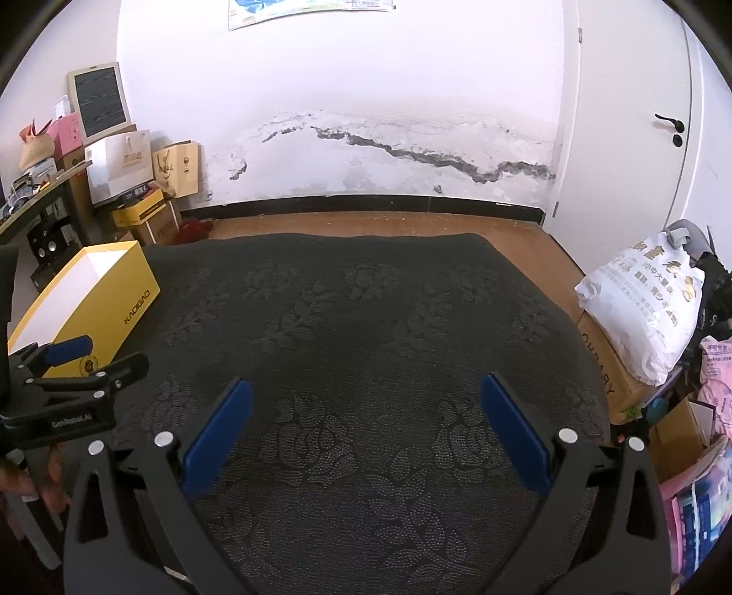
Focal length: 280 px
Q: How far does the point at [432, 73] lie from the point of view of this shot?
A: 1.10 meters
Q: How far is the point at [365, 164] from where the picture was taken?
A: 1.47 meters
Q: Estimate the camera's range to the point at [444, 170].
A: 1.47 meters
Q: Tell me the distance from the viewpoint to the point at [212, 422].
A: 0.08 meters
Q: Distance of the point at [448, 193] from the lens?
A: 1.57 meters
